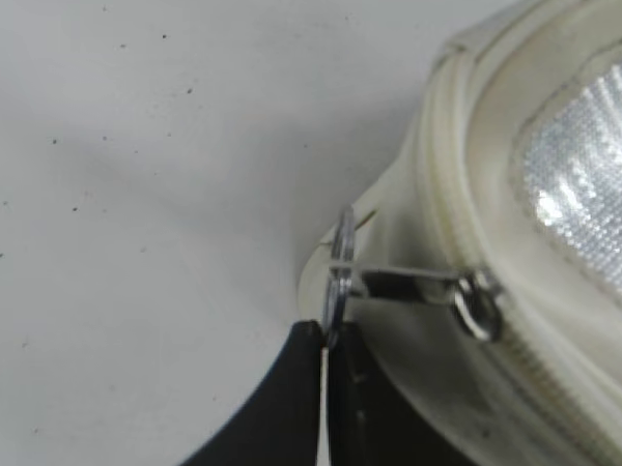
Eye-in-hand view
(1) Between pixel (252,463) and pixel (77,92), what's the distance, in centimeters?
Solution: 20.6 centimeters
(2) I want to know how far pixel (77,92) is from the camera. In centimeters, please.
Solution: 22.5 centimeters
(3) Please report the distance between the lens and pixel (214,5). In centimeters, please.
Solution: 25.0 centimeters
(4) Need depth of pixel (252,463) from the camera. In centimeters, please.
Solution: 6.7 centimeters
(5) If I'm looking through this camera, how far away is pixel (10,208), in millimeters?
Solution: 206 millimeters
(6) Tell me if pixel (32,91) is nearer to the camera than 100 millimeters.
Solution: no
